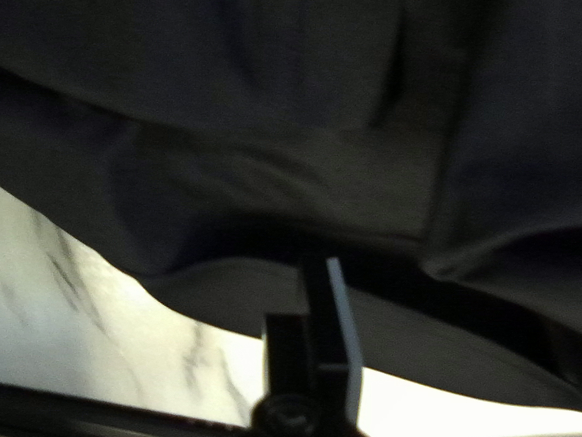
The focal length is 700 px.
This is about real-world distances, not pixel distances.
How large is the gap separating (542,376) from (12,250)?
20.6 centimetres

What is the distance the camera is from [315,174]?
217mm

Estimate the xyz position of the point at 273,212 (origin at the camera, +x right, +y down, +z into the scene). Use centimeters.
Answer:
(-0.6, -0.2, 22.7)

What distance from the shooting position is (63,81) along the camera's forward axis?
206 mm

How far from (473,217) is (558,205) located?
2.2 centimetres

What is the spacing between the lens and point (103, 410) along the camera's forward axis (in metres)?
0.308

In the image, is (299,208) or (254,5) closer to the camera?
(254,5)

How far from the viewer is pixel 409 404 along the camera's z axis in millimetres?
282

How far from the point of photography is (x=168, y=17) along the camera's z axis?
0.661 ft

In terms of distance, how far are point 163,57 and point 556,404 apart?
162 millimetres

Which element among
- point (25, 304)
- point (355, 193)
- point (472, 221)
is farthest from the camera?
point (25, 304)

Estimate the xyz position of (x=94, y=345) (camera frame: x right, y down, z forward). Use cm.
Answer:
(-8.6, 5.5, 29.6)

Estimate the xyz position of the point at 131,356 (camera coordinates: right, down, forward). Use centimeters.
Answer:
(-6.9, 5.9, 29.5)

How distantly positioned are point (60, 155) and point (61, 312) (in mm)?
105

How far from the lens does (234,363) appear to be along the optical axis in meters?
0.288

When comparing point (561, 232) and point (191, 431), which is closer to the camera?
point (561, 232)

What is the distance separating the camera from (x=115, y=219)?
0.216 metres

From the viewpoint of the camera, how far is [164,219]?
0.221 meters

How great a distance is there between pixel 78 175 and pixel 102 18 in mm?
46

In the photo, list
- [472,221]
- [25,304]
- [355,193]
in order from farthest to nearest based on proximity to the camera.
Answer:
[25,304] > [355,193] > [472,221]

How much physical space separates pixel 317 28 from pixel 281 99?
0.069ft

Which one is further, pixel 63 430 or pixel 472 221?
pixel 63 430

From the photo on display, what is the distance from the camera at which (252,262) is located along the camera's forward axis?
222 millimetres
